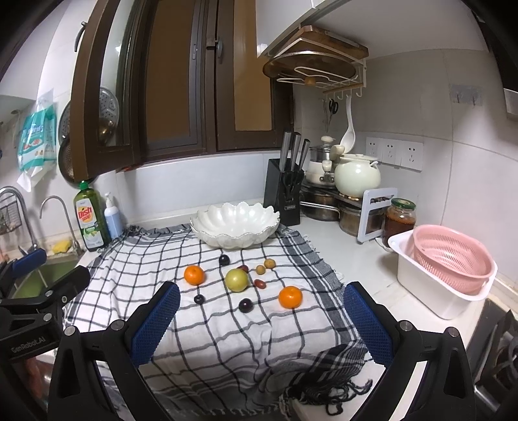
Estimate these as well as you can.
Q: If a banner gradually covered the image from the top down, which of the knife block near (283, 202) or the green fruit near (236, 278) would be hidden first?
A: the knife block
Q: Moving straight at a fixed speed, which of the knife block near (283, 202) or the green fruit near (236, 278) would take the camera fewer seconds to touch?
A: the green fruit
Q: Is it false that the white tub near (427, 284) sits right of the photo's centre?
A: no
